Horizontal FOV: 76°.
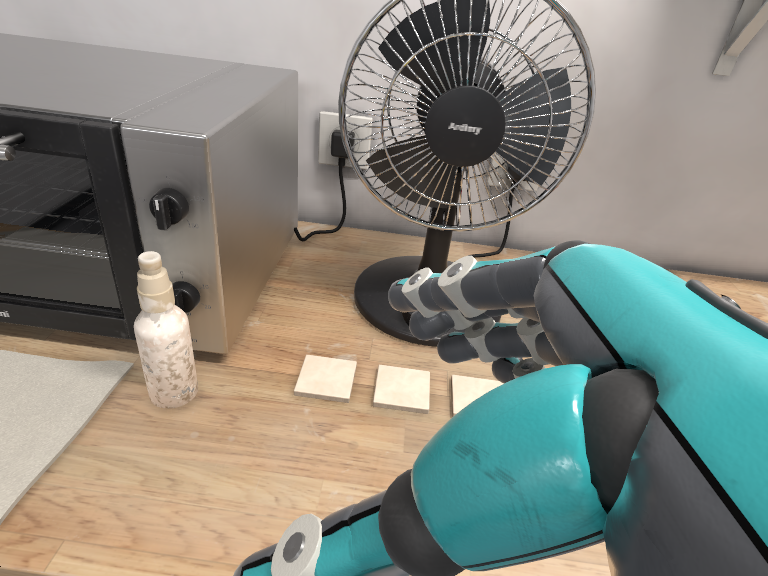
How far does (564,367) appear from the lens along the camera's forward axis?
6.1 cm

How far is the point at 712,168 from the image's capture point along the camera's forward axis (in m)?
0.773

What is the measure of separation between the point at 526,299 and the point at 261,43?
0.767 metres

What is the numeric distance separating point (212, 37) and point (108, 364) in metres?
0.504

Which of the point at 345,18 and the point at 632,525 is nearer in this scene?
the point at 632,525

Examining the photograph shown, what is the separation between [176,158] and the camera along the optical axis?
1.390 ft

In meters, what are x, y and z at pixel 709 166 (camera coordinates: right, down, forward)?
(0.510, -0.190, 0.772)

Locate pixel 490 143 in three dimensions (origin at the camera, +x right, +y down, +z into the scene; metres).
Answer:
(0.107, -0.145, 0.496)

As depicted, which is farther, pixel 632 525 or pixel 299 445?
pixel 299 445

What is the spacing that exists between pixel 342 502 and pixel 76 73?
0.530 meters

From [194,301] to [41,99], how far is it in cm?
22.5

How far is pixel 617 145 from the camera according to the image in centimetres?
76.8

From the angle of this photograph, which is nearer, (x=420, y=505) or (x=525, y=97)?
(x=420, y=505)

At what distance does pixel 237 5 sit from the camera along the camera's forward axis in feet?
2.333

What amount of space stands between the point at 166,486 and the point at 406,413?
23.5 cm

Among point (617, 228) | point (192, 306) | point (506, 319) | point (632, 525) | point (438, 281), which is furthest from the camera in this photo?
point (617, 228)

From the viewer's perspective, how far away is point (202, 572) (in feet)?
1.210

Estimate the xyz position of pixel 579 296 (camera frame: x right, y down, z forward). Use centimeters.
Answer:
(2.8, 0.1, 7.1)

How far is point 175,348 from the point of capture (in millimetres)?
456

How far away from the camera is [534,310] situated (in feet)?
0.361

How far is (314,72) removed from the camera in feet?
2.462

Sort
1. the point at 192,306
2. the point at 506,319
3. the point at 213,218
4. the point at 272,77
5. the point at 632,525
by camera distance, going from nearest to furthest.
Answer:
the point at 632,525 → the point at 213,218 → the point at 192,306 → the point at 272,77 → the point at 506,319

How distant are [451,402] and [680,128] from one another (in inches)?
22.18
